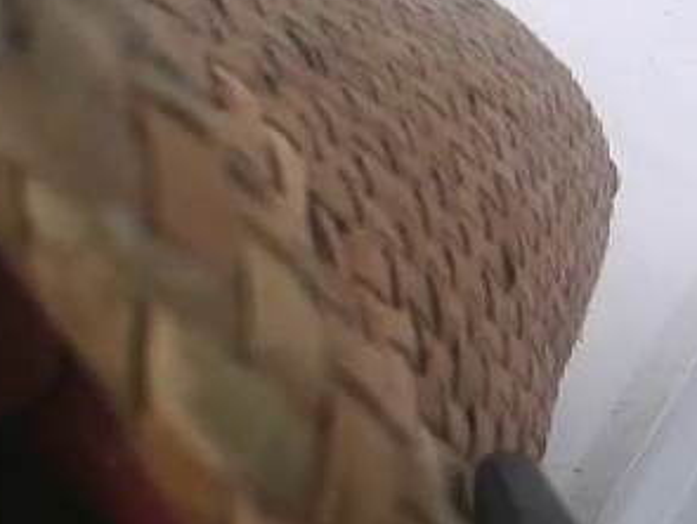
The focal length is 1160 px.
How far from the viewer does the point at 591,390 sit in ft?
1.148

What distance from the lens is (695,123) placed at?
36.3 cm

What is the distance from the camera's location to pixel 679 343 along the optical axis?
34.7cm

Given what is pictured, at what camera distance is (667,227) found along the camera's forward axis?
357 millimetres

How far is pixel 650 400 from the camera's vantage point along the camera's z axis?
34.5 centimetres

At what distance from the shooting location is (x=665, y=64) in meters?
0.371

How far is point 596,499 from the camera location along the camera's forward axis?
341 millimetres
